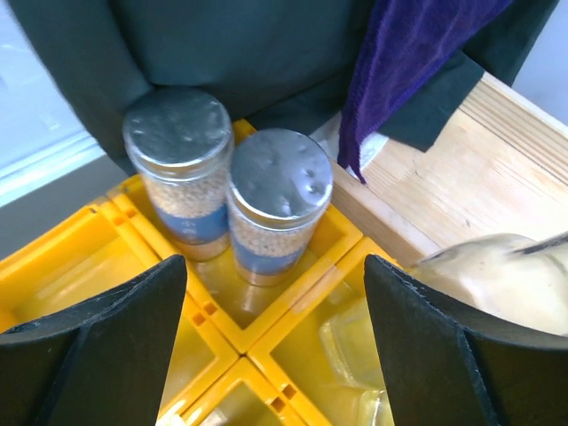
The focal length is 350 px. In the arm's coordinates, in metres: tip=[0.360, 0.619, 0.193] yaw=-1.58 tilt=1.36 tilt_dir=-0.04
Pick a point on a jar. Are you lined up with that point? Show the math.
Jar: pixel (280, 177)
Where the gripper would land, going straight down: (260, 309)
Offset right in the image: about 0.004 m
Offset up in the image: about 0.051 m
Image right, in the arm's axes = (cos(yaw), sin(yaw)) = (cos(-1.58), sin(-1.58)) = (-0.009, -1.000)
Image up, in the arm's axes = (-sin(yaw), cos(yaw)) = (1.000, -0.009)
Move = offset right * image right + offset up * image up = 0.004 * (-0.009, -1.000) + 0.051 * (1.000, -0.009) = (0.051, -0.004) m
New position = tip + move = (0.360, 0.619) + (0.051, -0.004) = (0.411, 0.615) m
Length of the move = sqrt(0.051^2 + (-0.004)^2) = 0.051 m
Lined up (within 0.02 m)? 0.051 >= 0.02, so no
